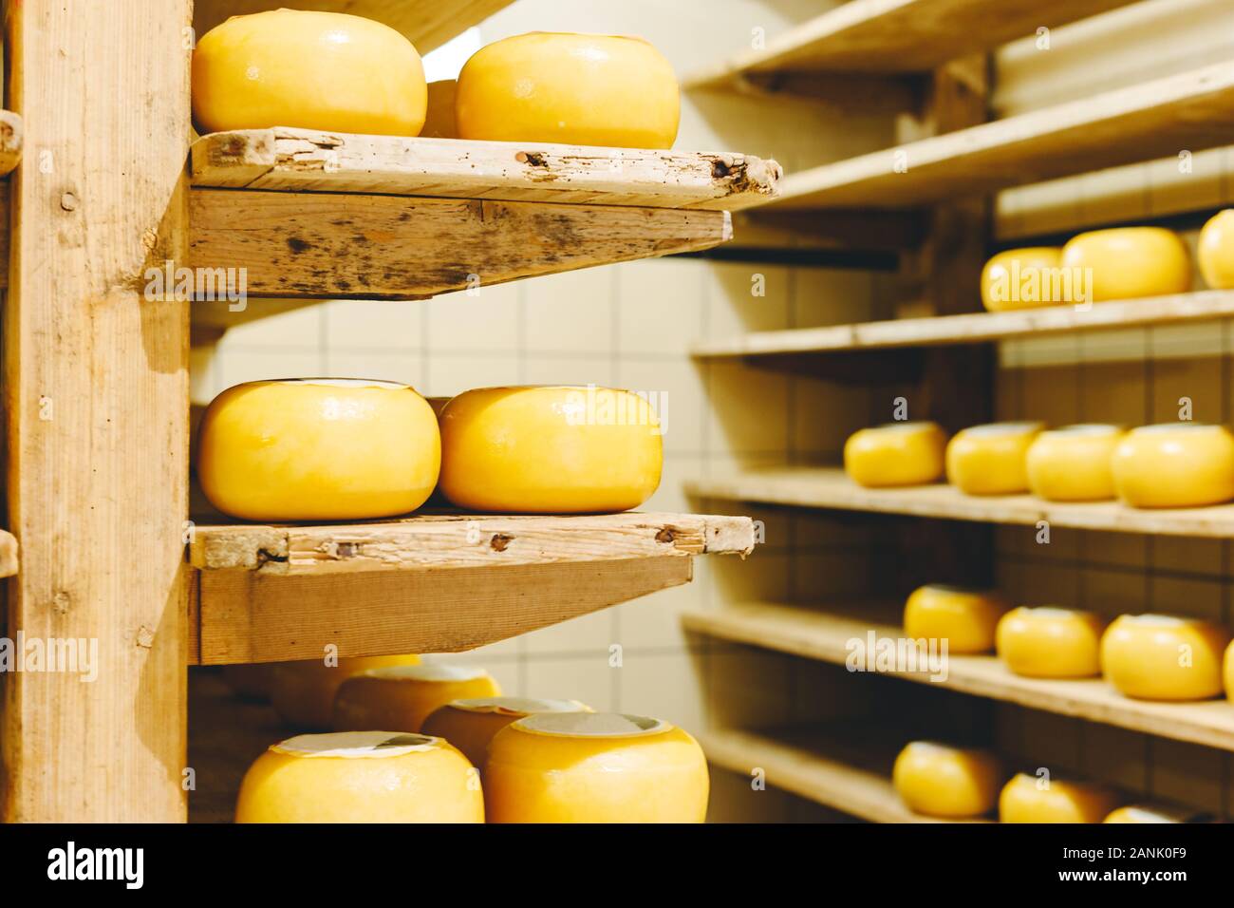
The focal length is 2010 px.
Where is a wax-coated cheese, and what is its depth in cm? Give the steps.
Location: (362, 781)
Endpoints: (241, 784), (477, 781)
Size in the image = sqrt((477 - 241)^2 + (784 - 781)^2) = 236 px
Physical size ≈ 24.8 cm
Distance = focal length * physical size / size in the image = 2010 * 24.8 / 236 = 211.2 cm
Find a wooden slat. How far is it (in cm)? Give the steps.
Location: (474, 171)
Endpoints: (193, 156), (775, 180)
Size in the image = sqrt((775 - 193)^2 + (180 - 156)^2) = 582 px
Physical size ≈ 60.8 cm
Distance = focal length * physical size / size in the image = 2010 * 60.8 / 582 = 210.0 cm
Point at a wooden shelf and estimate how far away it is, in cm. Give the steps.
Location: (431, 577)
Endpoints: (194, 607), (752, 542)
Size in the image = sqrt((752 - 194)^2 + (607 - 542)^2) = 562 px
Physical size ≈ 61.4 cm
Distance = focal length * physical size / size in the image = 2010 * 61.4 / 562 = 219.6 cm
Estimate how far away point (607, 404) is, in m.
2.248
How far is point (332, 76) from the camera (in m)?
2.074
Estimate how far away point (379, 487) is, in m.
2.123
